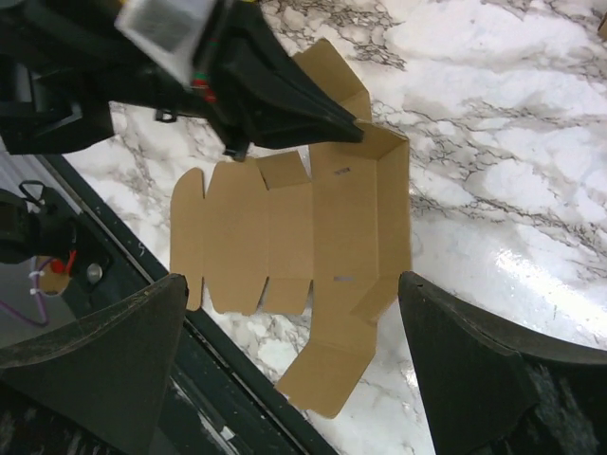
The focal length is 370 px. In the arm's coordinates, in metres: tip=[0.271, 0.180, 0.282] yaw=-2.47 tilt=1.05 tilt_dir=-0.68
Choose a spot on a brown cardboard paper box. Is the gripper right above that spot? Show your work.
Brown cardboard paper box: pixel (268, 231)
Spot straight below the gripper: (376, 280)
Offset right in the picture ≈ -0.140 m
Offset up in the picture ≈ 0.060 m
Picture right, in the arm's axes = (cos(yaw), sin(yaw)) = (cos(-2.47), sin(-2.47)) = (-0.783, -0.622)
Picture up, in the arm's axes = (-sin(yaw), cos(yaw)) = (0.622, -0.783)
Move = offset right × picture right + offset up × picture up = -0.140 × (-0.783, -0.622) + 0.060 × (0.622, -0.783) = (0.147, 0.040) m
Target = tip + move = (0.271, 0.180) + (0.147, 0.040) = (0.418, 0.220) m
Distance to move = √(0.147² + 0.040²) = 0.152 m
Lined up (within 0.02 m)? 0.152 ≥ 0.02, so no
